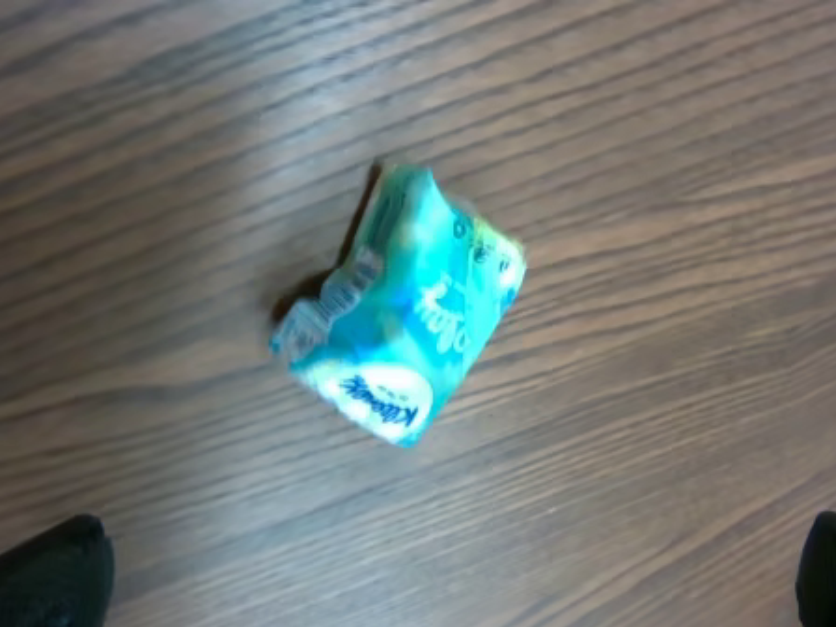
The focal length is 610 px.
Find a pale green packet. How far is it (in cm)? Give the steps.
Pixel: (381, 342)
Opposite edges: (336, 404), (466, 211)
Size in pixels = sqrt((466 - 336)^2 + (404 - 211)^2) = 233 px
Real size: about 6.6 cm
Distance = focal length * real size / size in pixels = 610 * 6.6 / 233 = 17.3 cm
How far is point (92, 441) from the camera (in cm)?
18.5
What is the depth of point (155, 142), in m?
0.163
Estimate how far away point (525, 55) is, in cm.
18.7
